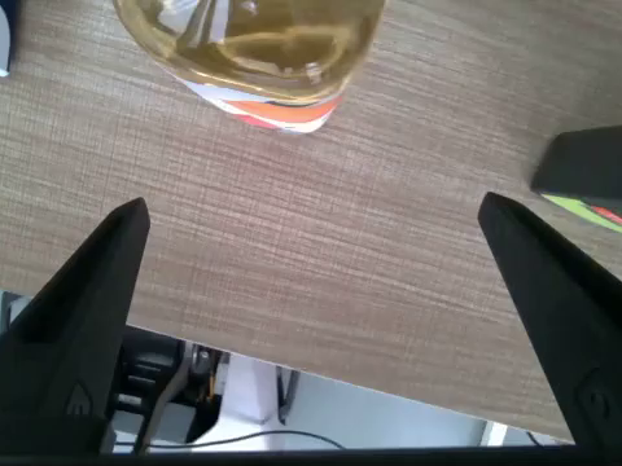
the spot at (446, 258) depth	234 mm
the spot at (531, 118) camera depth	229 mm
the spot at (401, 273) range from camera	234 mm
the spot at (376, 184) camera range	229 mm
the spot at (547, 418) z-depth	246 mm
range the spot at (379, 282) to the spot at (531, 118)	117 mm
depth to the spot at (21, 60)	214 mm
